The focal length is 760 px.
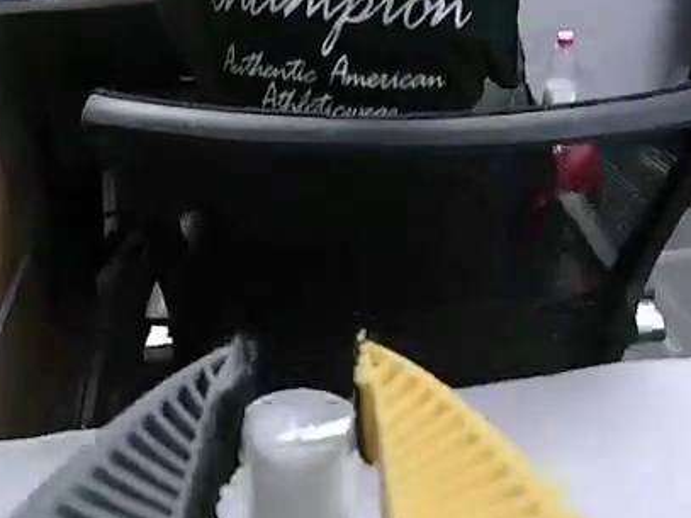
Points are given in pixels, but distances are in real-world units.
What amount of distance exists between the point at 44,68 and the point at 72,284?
1.588 ft

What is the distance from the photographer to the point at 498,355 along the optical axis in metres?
0.699

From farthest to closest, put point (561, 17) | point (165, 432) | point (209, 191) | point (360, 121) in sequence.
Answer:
point (561, 17) > point (209, 191) > point (360, 121) > point (165, 432)

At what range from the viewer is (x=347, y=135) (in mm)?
466

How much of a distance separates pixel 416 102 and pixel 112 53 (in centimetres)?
93.8

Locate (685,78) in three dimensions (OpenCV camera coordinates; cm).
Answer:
(97.8, -51.9, 220.7)

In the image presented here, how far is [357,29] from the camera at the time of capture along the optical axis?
795 mm

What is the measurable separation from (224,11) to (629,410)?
562 mm

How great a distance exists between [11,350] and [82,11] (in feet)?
2.192

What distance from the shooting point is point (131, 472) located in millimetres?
94

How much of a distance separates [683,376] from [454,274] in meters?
0.196

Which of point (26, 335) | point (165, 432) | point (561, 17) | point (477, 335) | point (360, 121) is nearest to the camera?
point (165, 432)

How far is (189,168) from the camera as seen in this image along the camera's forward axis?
1.852 ft

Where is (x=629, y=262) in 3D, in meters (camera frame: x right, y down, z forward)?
(0.249, 0.002, 0.683)

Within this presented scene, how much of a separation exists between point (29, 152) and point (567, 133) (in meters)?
1.333

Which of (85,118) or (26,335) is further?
(26,335)

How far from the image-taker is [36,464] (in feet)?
1.675

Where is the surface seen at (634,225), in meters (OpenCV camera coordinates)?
(0.242, -0.029, 0.650)

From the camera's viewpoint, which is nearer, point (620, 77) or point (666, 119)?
point (666, 119)

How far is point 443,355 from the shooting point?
685 millimetres

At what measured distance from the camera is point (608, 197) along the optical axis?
2.064ft

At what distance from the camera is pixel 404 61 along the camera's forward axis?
81.2cm

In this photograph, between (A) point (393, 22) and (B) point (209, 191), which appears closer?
(B) point (209, 191)
